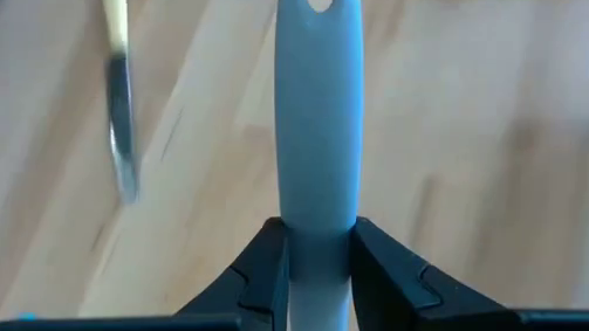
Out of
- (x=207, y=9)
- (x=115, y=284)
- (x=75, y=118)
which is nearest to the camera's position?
(x=115, y=284)

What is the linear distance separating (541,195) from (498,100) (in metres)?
0.071

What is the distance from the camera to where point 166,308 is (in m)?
0.224

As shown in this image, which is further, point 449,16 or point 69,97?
point 449,16

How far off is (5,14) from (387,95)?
0.271 metres

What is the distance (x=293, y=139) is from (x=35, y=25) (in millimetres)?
264

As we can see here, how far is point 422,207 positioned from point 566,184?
102 millimetres

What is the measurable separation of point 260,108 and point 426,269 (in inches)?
7.80

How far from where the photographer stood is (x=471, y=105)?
10.50 inches

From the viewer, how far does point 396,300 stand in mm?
67

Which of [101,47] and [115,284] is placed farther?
[101,47]

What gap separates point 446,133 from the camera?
26.1 centimetres

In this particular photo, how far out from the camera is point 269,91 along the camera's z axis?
26.0cm

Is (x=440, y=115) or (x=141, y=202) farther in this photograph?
(x=440, y=115)

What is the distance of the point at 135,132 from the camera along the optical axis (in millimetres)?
248

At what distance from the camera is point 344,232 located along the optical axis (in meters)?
0.095

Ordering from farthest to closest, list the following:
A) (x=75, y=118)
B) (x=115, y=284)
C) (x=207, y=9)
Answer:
(x=207, y=9) > (x=75, y=118) > (x=115, y=284)

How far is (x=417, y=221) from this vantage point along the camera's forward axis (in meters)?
0.246

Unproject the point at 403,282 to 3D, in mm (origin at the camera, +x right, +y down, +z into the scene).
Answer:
(20, 21, 68)

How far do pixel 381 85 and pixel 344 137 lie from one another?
18.9 centimetres

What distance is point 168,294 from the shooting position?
0.741 ft

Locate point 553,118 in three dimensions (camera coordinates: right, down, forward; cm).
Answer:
(18.1, -3.3, 26.8)

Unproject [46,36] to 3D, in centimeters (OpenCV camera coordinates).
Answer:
(-17.1, -8.9, 26.0)
